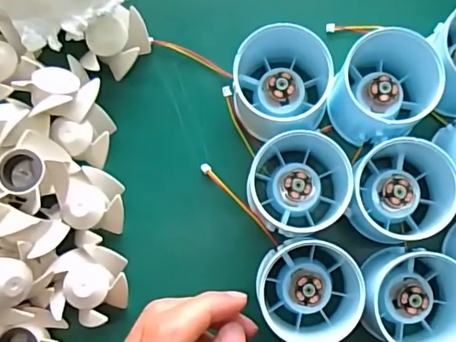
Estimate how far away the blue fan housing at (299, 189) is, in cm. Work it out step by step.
Edges: (246, 183), (353, 183)
Real size ≈ 5.8 cm
Size in the image = 353 - 246 = 107 px
Focal length ≈ 500 px
Depth = focal length * real size / size in the image = 500 * 5.8 / 107 = 27.1 cm
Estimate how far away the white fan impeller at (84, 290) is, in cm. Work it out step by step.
Edges: (90, 243), (90, 327)
Real size ≈ 4.7 cm
Size in the image = 327 - 243 = 84 px
Depth = focal length * real size / size in the image = 500 * 4.7 / 84 = 28.0 cm
